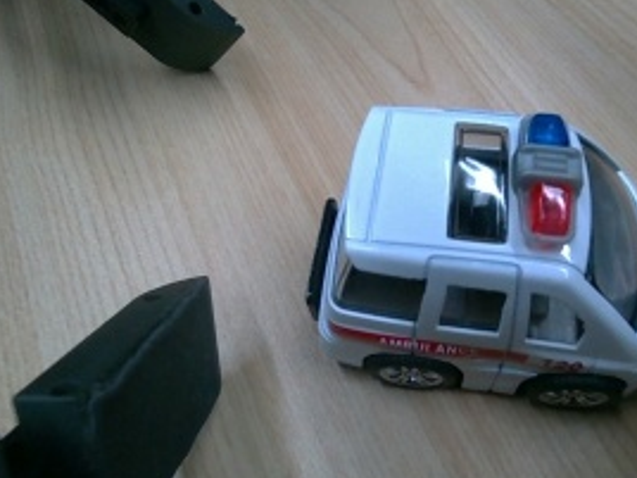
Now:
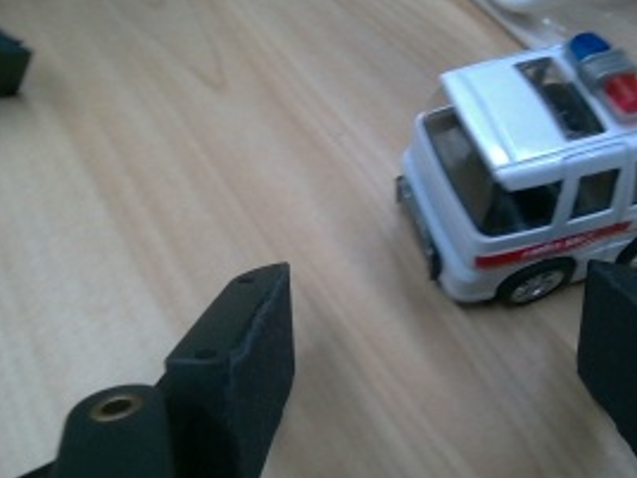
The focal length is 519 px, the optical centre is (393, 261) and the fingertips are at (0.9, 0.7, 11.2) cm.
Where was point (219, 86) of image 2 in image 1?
[422, 84]
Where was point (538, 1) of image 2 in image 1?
out of view
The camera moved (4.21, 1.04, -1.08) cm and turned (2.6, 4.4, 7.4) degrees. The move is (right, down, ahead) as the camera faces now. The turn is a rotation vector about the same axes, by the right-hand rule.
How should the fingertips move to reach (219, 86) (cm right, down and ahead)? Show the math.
Match in image 1: (422, 84)
Lens distortion: small
Corrected for the turn = (422, 84) rotated by (-2.6, -4.4, -7.4) degrees = (361, 110)
Shift in x = 361 - 219 = 142 px
Pixels from centre = 361 - 393 = -32 px
Depth = (focal length × move right - pixels from centre × move ahead) / shift = (519 × 4.21 - (-32) × (-1.08)) / 142 = (2184.99 - 34.56) / 142 = 2150.43 / 142 = 15.1 cm
Right of the camera = (x - centre x) × depth / focal length = (219 - 393) × 15.1 / 519 = -5.1 cm
Down from the camera = (y - centre y) × depth / focal length = (86 - 261) × 15.1 / 519 = -5.1 cm
From the fingertips = (right, down, depth) - fingertips = (-5.1, -5.1, 15.1) - (0.9, 0.7, 11.2) = (-6.0, -5.8, 3.9) cm
Would the fingertips close on that exact spot? no
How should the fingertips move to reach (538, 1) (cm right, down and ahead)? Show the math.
Match in image 1: out of view, so can't triangulate
Depth ≈ 14.5 cm
Right of the camera = (x - centre x) × depth / focal length = (538 - 393) × 14.5 / 519 = 4.1 cm
Down from the camera = (y - centre y) × depth / focal length = (1 - 261) × 14.5 / 519 = -7.3 cm
From the fingertips = (right, down, depth) - fingertips = (4.1, -7.3, 14.5) - (0.9, 0.7, 11.2) = (3.2, -8.0, 3.3) cm
Would the fingertips close on that exact spot? no
